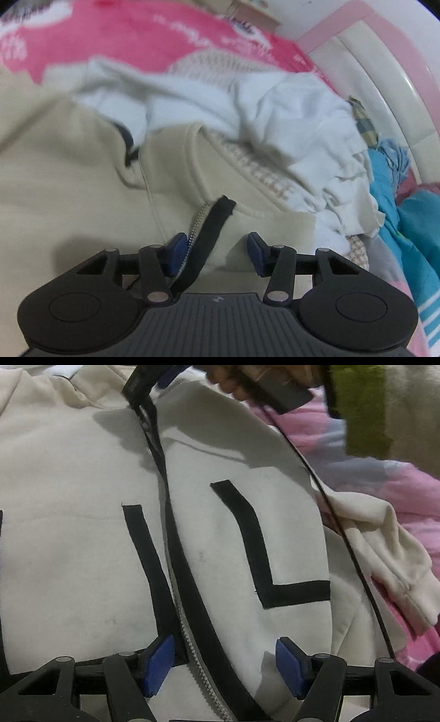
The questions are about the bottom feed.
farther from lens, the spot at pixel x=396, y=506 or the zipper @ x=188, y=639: The spot at pixel x=396, y=506
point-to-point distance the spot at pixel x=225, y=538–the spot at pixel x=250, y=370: 141 mm
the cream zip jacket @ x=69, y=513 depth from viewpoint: 168 mm
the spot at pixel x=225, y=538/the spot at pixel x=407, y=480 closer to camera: The spot at pixel x=225, y=538
